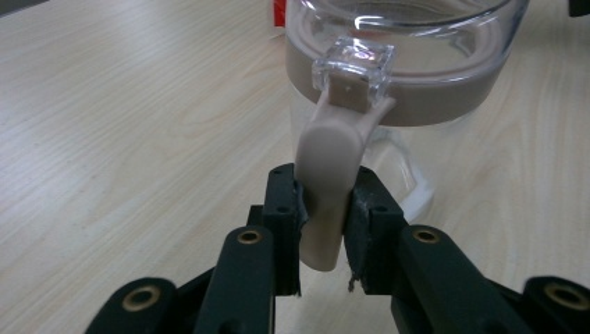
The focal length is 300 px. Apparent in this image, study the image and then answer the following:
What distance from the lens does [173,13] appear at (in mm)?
347

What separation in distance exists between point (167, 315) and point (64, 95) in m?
0.269

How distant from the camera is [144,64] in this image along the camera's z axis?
27.5cm

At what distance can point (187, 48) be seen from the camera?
0.293m

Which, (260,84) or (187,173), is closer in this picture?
(187,173)

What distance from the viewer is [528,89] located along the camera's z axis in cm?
23.2

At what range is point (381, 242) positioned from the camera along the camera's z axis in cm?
7.4

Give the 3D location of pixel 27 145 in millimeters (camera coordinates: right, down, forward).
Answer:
(-187, -15, 209)

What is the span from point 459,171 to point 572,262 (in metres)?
0.066

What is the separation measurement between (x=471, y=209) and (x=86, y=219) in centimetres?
21.3

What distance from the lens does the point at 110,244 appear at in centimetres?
15.8

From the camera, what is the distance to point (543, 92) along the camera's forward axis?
23.0cm

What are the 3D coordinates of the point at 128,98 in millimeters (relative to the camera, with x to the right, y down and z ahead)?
(-134, -56, 242)

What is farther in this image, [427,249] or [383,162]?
[383,162]

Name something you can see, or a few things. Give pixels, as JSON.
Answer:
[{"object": "clear glass jar", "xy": [418, 63]}]

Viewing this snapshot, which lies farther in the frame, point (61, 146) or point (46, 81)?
point (46, 81)

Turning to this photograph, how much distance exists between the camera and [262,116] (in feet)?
0.728

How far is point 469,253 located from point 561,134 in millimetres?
123
